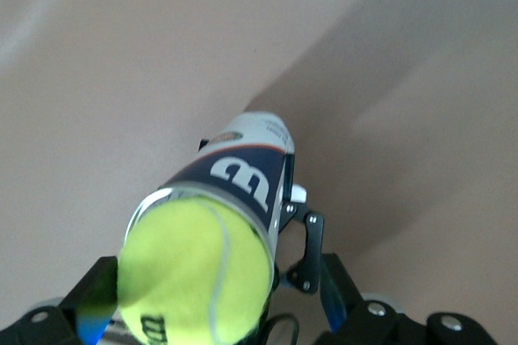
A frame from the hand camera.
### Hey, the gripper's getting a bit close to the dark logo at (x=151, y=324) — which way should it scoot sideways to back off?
right

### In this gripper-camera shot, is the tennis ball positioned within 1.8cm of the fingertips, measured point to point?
no

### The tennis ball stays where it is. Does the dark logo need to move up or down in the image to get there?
up

